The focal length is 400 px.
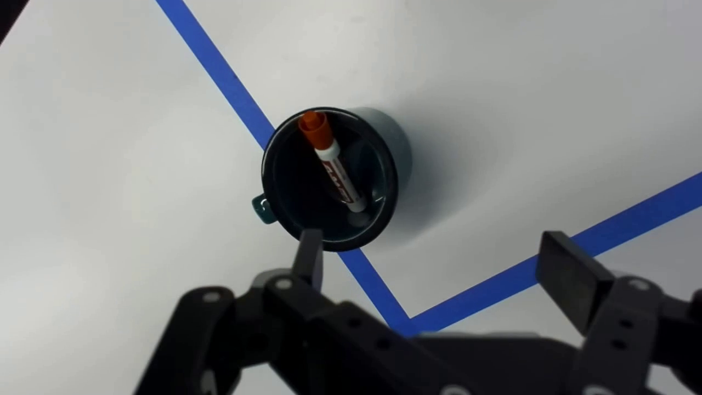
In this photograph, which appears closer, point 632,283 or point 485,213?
point 632,283

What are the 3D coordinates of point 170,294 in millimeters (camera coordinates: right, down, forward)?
(-221, 115, 486)

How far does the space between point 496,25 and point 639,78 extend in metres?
0.110

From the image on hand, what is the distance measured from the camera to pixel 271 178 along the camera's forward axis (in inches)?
11.70

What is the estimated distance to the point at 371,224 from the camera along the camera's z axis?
0.285 metres

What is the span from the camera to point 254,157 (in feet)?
1.324

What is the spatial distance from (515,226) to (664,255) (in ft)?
0.368

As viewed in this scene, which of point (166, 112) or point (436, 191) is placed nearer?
point (436, 191)

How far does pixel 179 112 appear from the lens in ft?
1.360

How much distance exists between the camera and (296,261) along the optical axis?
5.13 inches

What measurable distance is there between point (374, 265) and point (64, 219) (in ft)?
1.302

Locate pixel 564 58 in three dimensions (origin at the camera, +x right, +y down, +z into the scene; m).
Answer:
(0.160, -0.106, 0.304)

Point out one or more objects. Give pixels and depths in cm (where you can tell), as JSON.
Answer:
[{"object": "marker", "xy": [341, 179], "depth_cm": 30.9}, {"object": "mug", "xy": [400, 147]}]

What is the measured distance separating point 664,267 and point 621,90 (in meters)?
0.145

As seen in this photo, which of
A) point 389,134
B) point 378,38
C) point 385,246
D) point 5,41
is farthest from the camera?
point 5,41

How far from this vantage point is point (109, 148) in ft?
1.483

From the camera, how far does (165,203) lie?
45.1 centimetres

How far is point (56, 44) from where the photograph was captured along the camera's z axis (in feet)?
1.420
